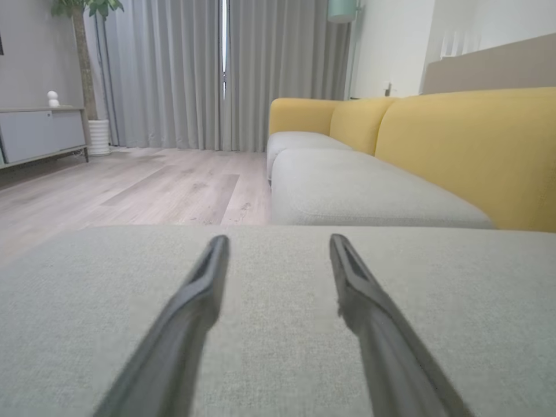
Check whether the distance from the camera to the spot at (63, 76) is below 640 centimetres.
Yes.
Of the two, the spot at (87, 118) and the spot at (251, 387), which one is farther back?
The spot at (87, 118).
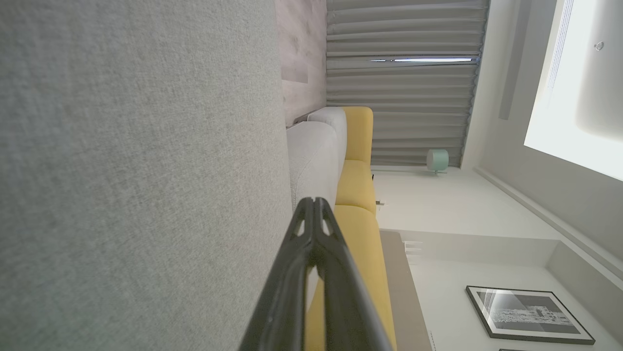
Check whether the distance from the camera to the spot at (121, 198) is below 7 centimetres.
No.
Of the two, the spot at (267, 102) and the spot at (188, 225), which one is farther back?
The spot at (267, 102).
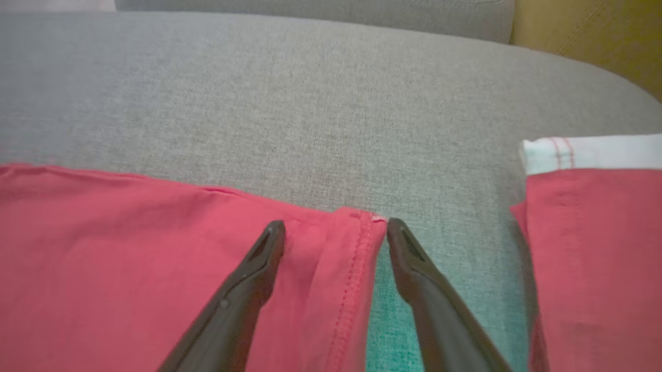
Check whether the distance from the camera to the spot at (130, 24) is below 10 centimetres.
No.
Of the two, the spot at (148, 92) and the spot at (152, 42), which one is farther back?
The spot at (152, 42).
